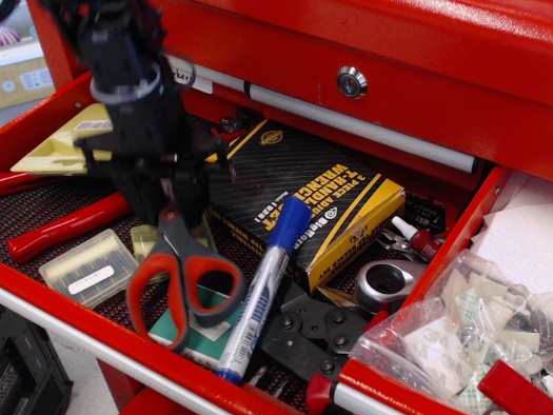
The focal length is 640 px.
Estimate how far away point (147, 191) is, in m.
0.438
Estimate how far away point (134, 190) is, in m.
0.420
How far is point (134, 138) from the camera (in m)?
0.390
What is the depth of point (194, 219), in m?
0.434
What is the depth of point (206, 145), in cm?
39.9
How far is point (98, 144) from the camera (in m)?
0.409
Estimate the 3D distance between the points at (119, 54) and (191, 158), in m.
0.082
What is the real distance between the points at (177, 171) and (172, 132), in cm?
2.5
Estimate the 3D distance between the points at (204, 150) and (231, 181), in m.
0.028
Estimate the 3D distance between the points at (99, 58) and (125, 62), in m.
0.014
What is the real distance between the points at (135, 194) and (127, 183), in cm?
0.9
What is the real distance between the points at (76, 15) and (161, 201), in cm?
14.3
